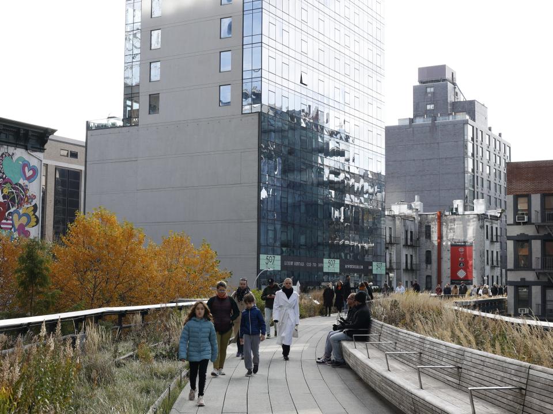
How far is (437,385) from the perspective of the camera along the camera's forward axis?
10164 millimetres

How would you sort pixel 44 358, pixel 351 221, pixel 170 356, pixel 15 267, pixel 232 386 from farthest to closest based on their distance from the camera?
pixel 351 221 > pixel 15 267 > pixel 170 356 > pixel 232 386 > pixel 44 358

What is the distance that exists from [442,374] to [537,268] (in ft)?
181

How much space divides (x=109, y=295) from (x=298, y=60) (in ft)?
122

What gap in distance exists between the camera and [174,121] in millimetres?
63906

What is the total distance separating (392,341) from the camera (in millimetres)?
14180

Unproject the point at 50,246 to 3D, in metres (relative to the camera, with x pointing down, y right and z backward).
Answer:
(2.17, -12.25, -38.00)

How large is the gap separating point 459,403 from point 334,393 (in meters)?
3.78

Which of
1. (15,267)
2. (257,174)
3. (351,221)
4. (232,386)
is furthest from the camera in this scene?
(351,221)

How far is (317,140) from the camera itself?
224 feet

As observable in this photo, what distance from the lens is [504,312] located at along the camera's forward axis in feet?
182

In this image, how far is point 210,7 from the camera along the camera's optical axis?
63.3m

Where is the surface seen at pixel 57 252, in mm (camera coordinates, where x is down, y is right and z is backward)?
(2314, -11075, -35344)

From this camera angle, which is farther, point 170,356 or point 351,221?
point 351,221

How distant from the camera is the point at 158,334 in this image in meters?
17.5

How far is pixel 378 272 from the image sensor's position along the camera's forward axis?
79.6 metres

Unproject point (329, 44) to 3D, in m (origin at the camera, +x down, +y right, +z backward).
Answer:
(-16.62, 5.44, -71.44)

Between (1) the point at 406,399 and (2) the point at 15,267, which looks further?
(2) the point at 15,267

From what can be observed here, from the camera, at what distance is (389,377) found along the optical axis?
10734 millimetres

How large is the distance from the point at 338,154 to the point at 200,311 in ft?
203

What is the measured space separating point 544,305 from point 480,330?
52.4 m

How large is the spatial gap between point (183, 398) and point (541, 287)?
56157 mm

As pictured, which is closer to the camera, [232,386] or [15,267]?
[232,386]
